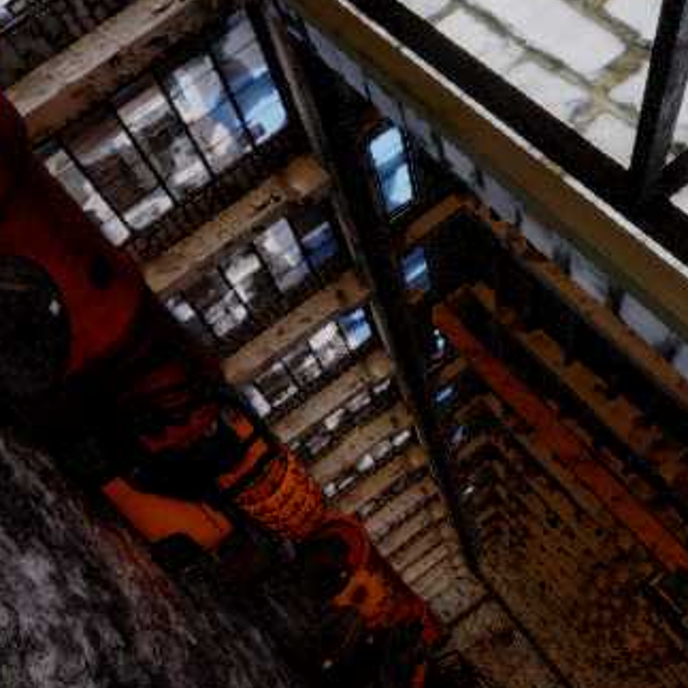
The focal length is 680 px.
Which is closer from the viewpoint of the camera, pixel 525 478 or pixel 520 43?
pixel 520 43

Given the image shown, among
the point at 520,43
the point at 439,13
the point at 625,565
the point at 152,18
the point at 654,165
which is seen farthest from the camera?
the point at 625,565

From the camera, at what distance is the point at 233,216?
50.4ft

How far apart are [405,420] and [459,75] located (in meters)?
24.3

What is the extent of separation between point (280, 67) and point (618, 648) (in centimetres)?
4003

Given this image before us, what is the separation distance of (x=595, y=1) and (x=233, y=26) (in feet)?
41.7

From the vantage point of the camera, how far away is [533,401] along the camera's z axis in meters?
19.9

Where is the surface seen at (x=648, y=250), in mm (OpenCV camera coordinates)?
(920, -270, 2086)

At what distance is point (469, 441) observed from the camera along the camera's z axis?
34.9 m

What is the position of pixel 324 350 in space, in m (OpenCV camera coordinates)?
(-1.54, 0.85, 57.60)

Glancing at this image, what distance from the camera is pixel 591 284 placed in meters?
2.36

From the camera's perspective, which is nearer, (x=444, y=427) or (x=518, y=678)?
(x=444, y=427)

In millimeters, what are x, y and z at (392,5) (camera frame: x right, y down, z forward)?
(192, -1272, 2787)

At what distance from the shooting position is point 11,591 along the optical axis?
18.3 ft

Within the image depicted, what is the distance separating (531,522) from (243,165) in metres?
32.7

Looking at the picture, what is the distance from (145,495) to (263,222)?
7.82 meters

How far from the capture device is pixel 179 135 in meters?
44.5

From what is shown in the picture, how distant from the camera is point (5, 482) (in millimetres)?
7007

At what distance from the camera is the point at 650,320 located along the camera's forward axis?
2.16 m

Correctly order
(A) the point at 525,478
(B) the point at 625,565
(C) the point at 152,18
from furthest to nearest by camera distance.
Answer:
(A) the point at 525,478 > (B) the point at 625,565 > (C) the point at 152,18

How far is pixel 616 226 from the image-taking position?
2.15 metres

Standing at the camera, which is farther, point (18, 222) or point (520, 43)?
point (18, 222)

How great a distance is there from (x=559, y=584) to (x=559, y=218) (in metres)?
50.2
